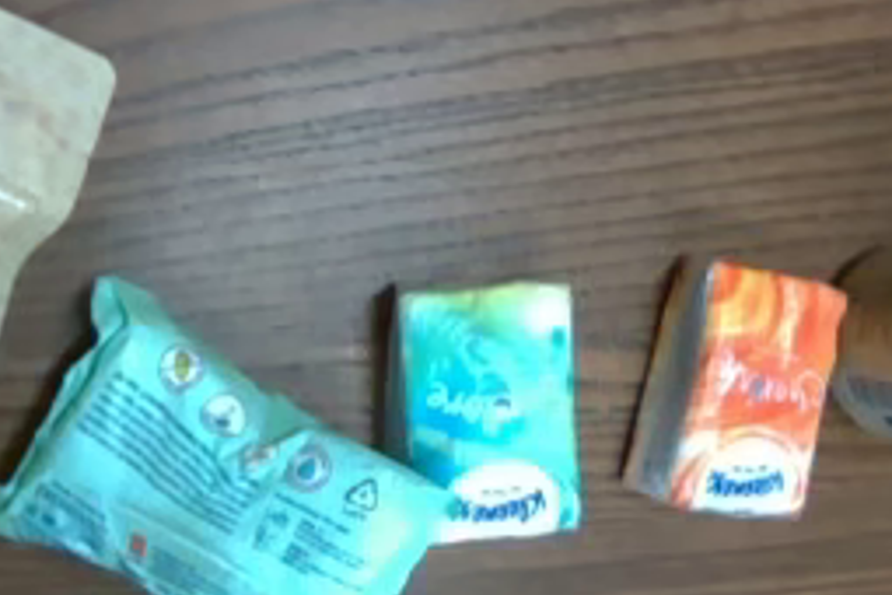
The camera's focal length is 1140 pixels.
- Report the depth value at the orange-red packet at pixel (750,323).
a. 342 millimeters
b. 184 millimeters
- a
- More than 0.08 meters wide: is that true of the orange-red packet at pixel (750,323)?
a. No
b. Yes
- a
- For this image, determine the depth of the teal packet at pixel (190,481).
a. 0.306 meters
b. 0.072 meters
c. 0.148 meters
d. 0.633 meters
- a
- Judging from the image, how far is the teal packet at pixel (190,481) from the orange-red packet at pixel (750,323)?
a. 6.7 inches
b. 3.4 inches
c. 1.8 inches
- a
